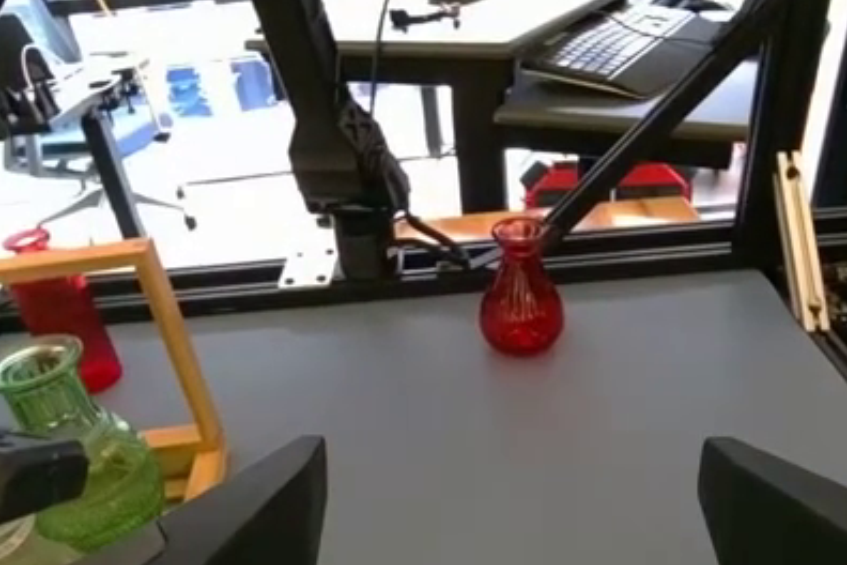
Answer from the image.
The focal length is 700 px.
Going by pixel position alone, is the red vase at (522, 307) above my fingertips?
Yes.

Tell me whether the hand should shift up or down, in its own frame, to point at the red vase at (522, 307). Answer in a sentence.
To aim directly at the red vase at (522, 307), the end effector must shift, in its own frame, down.

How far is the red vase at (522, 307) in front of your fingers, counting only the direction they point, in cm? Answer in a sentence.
Along where the gripper points, the separation between its tips and the red vase at (522, 307) is 42.4 cm.

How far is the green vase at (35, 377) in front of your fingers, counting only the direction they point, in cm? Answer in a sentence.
Along where the gripper points, the separation between its tips and the green vase at (35, 377) is 22.7 cm.

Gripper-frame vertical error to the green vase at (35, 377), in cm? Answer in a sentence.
For the arm to point straight at the green vase at (35, 377), its up/down shift in the end effector's frame is 8.1 cm down.

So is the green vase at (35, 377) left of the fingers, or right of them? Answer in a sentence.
With respect to the fingers, the green vase at (35, 377) is located on the left.

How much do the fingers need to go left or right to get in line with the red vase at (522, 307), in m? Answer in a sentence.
With respect to the gripper tips, the lateral displacement of the red vase at (522, 307) is 0.048 m to the right.

